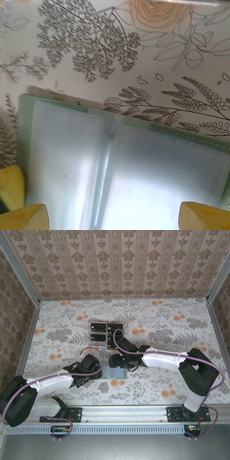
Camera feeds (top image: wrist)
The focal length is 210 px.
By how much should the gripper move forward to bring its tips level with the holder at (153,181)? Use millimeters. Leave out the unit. 36
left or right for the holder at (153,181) right
